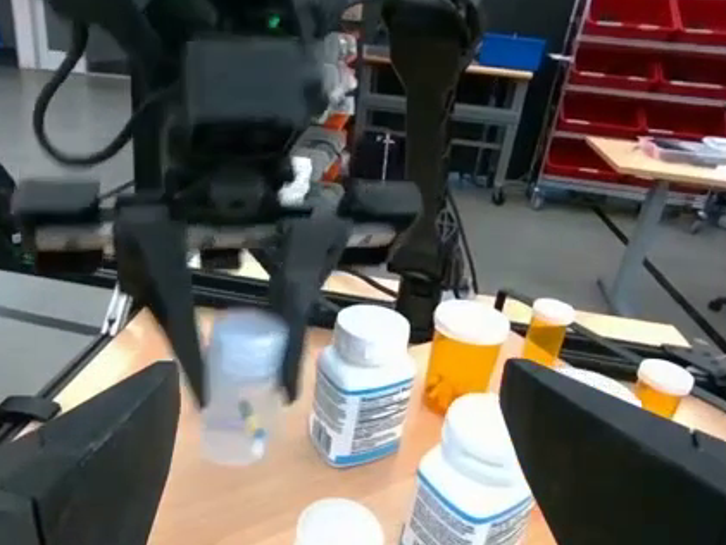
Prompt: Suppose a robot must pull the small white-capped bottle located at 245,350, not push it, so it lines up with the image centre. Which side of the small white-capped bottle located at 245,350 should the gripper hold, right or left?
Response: Right.

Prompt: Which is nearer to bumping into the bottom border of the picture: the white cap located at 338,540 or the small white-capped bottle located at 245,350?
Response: The white cap.

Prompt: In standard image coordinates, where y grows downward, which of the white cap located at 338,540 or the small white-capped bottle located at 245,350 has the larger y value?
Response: The white cap.

